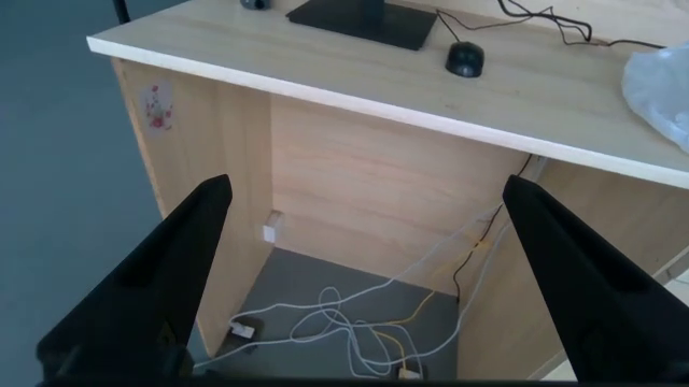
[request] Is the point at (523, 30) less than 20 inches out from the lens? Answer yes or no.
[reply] no
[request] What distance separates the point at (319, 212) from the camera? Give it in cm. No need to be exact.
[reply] The point at (319, 212) sits about 122 centimeters away.
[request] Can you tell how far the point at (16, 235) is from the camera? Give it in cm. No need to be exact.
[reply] Roughly 131 centimeters from the viewpoint.
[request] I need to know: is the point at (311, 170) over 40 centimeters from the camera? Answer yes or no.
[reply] yes
